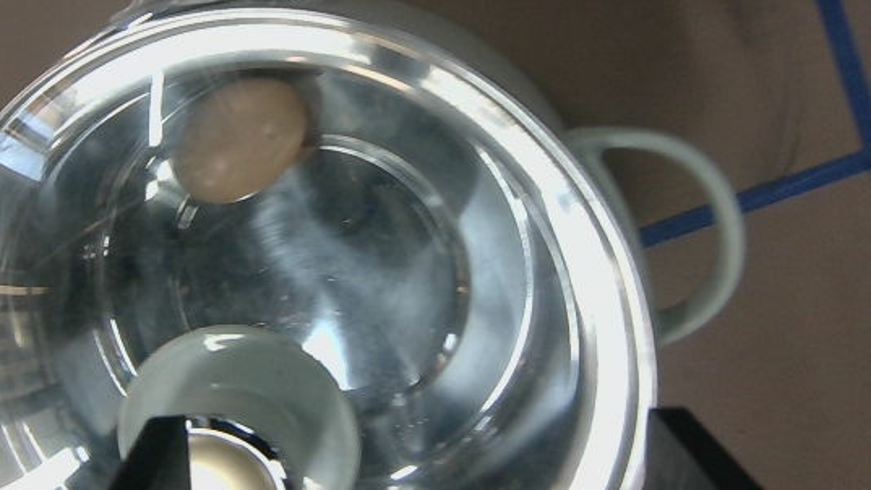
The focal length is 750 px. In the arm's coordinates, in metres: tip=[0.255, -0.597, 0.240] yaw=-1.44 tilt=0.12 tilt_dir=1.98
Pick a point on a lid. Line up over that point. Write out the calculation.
Lid: at (289, 167)
Where the gripper would land: (428, 239)
Offset right in the image ≈ -0.058 m
Offset up in the image ≈ 0.033 m
Image right, in the arm's axes = (cos(yaw), sin(yaw)) = (cos(-1.44), sin(-1.44)) = (0.130, -0.991)
Image up, in the arm's axes = (-sin(yaw), cos(yaw)) = (0.991, 0.130)
Move = offset right × image right + offset up × image up = -0.058 × (0.130, -0.991) + 0.033 × (0.991, 0.130) = (0.025, 0.062) m
Goal = tip + move = (0.255, -0.597) + (0.025, 0.062) = (0.280, -0.535) m
Distance to move = √(0.025² + 0.062²) = 0.067 m
Already lined up (within 0.02 m)? 0.067 ≥ 0.02, so no
